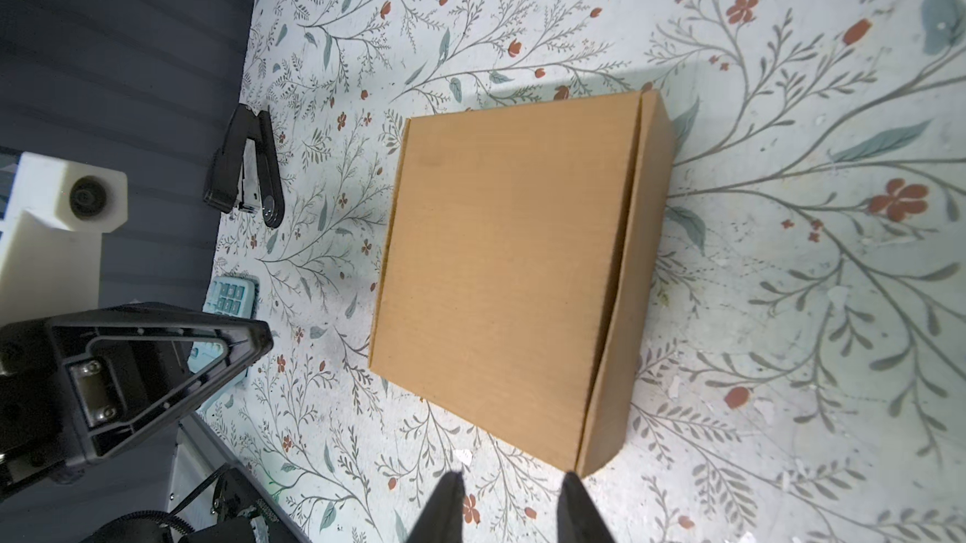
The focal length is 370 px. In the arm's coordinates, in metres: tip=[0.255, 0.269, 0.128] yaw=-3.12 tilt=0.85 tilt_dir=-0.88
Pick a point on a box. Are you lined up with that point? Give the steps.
Box: pixel (520, 253)
Spot straight below the gripper: (614, 430)
Error right in the image ≈ -0.035 m
Error up in the image ≈ 0.075 m
Image right, in the arm's axes = (cos(yaw), sin(yaw)) = (cos(-3.12), sin(-3.12)) = (-1.000, -0.022)
Image up, in the arm's axes = (-sin(yaw), cos(yaw)) = (0.022, -1.000)
Move = error right × image right + error up × image up = -0.035 × (-1.000, -0.022) + 0.075 × (0.022, -1.000) = (0.037, -0.074) m
New position = tip + move = (0.255, 0.269) + (0.037, -0.074) = (0.292, 0.195) m
Distance to move = √(0.037² + (-0.074)²) = 0.083 m
Lined up (within 0.02 m)? 0.083 ≥ 0.02, so no
